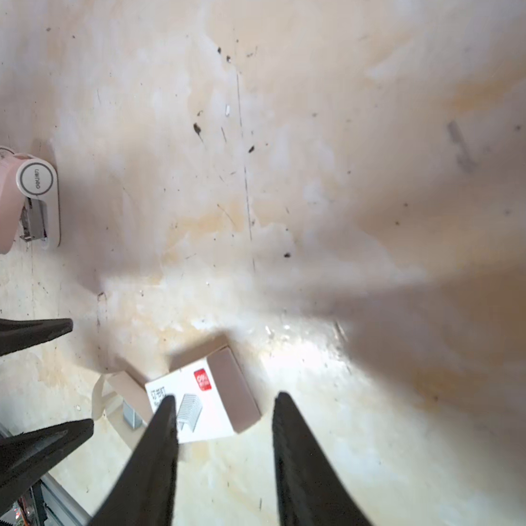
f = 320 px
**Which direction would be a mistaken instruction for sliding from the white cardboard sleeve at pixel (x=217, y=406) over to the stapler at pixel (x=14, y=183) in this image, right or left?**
Right

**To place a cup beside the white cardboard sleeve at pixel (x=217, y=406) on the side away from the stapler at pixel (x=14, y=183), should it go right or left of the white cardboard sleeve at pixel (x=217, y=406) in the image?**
Right

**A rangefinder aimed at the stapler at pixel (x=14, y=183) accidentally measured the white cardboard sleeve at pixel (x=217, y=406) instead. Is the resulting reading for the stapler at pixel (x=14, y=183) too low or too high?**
Too low

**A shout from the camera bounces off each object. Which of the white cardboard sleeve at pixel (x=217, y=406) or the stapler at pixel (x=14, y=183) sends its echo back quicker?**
The white cardboard sleeve

